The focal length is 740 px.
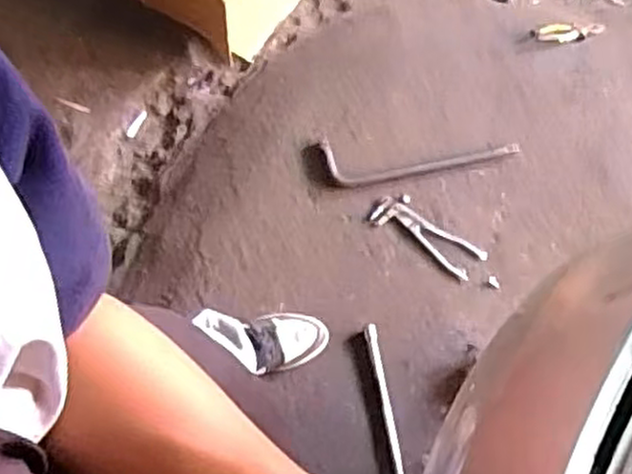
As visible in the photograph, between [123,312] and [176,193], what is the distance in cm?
126.4

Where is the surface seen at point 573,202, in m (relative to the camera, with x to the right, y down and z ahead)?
(0.557, -0.075, 1.567)

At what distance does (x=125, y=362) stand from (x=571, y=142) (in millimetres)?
1482

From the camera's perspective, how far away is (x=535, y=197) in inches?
62.23

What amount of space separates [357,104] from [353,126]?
0.059 meters

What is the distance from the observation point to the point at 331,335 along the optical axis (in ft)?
4.799

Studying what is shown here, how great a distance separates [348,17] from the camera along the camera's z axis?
184.6 centimetres

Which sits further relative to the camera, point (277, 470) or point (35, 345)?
point (277, 470)

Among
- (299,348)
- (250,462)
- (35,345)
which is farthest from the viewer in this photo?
(299,348)

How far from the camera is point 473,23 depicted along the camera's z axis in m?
1.799

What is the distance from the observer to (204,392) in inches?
14.61

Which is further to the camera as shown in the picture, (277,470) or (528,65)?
(528,65)

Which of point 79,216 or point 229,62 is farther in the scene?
point 229,62

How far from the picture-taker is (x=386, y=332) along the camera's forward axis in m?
1.465

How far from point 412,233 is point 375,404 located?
0.357 m

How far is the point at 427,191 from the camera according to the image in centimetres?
156.6

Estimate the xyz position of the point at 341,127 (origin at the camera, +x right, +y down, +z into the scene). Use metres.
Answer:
(0.056, -0.239, 1.611)

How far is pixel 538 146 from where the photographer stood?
5.447 feet

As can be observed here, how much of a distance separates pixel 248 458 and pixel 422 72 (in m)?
1.516

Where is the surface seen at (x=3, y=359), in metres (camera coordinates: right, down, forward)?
(-0.117, 0.046, 0.290)

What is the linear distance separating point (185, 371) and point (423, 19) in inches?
62.12

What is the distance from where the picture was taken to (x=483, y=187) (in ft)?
5.185

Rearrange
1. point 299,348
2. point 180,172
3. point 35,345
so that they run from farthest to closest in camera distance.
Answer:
point 180,172
point 299,348
point 35,345
